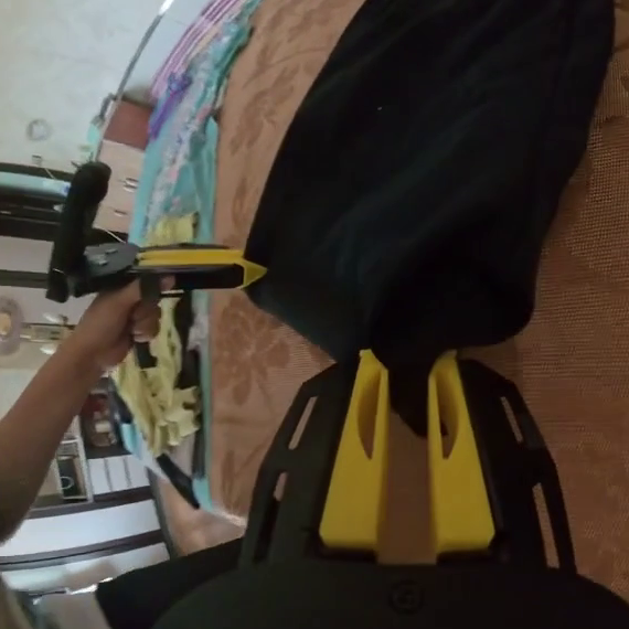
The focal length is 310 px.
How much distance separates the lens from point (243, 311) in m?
0.479

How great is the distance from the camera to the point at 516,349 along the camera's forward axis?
0.595 ft

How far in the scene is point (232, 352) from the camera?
0.495 m

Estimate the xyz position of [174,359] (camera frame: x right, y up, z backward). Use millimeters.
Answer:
(-314, -89, -675)

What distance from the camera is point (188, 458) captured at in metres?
0.573

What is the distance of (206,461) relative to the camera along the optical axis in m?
0.519

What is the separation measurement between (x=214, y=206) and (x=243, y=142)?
5.58 inches

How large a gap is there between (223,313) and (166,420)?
0.270m

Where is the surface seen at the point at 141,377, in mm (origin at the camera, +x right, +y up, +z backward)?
(-443, -141, -739)

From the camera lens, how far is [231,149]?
0.645m

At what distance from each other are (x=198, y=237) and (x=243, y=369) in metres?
0.362

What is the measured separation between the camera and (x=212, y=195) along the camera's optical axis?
0.664 m

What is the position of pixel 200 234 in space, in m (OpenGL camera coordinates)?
(-0.254, 0.175, -0.675)

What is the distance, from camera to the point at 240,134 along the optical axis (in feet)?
2.065

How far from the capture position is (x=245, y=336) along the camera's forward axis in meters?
0.466
